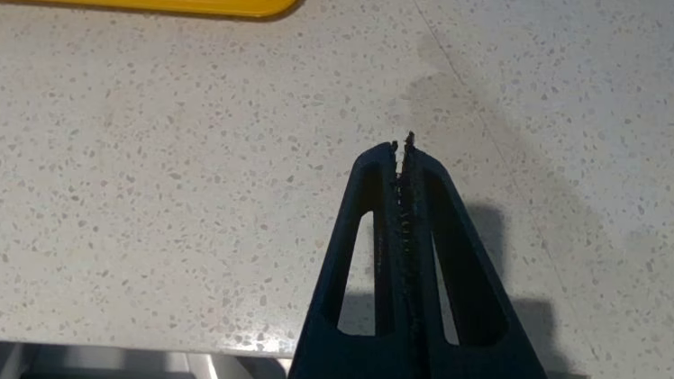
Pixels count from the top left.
> Quick one: depth of the spot at pixel (523,248)?
31 centimeters
> Which is further off, the spot at pixel (505,3) or the spot at pixel (146,324)?
the spot at pixel (505,3)
> How far is the spot at pixel (202,60) from where the picture was taken?
33 centimeters
